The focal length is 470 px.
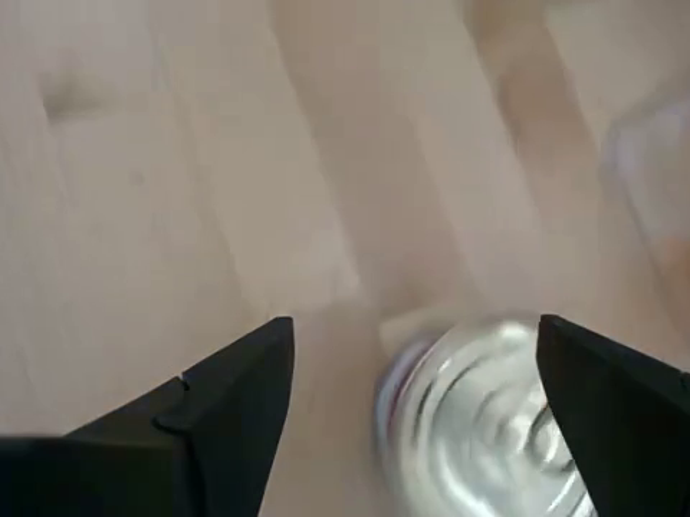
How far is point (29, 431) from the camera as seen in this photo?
16.5 centimetres

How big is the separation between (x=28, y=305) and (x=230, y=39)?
0.130 metres

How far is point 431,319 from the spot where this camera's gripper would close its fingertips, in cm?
9.2

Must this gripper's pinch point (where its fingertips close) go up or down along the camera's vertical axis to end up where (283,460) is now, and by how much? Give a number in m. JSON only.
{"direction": "down", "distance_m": 0.058}

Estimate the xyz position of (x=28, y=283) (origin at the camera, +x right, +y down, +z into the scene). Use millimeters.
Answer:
(-112, 9, 173)

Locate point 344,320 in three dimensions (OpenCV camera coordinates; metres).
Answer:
(0.000, 0.025, 0.191)

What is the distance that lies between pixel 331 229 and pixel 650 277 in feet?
0.530

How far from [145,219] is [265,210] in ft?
0.147

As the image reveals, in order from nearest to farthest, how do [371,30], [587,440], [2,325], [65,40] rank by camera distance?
1. [587,440]
2. [2,325]
3. [65,40]
4. [371,30]

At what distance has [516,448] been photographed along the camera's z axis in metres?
0.162

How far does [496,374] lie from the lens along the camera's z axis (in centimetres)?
17.3

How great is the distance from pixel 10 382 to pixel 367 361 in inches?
4.93

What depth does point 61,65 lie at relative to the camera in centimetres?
18.8

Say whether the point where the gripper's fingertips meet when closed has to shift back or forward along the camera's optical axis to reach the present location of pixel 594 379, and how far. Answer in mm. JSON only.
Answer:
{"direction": "back", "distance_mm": 27}

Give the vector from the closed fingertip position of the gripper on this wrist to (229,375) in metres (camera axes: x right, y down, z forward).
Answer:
(-0.037, 0.001, -0.032)

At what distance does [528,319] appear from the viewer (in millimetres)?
206

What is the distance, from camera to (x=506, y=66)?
22.7 centimetres

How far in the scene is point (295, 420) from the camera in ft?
0.595

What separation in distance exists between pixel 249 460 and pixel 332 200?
133 millimetres

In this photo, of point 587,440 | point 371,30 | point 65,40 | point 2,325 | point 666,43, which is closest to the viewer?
point 587,440

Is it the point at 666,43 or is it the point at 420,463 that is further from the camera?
the point at 666,43

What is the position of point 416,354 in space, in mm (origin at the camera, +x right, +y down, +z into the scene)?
(30, 40, 194)

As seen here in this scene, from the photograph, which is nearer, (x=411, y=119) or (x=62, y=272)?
(x=62, y=272)

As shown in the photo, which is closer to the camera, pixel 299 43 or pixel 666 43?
pixel 299 43

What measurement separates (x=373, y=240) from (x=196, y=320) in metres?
0.077

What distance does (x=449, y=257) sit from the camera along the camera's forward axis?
0.204 metres

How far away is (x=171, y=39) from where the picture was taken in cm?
19.7
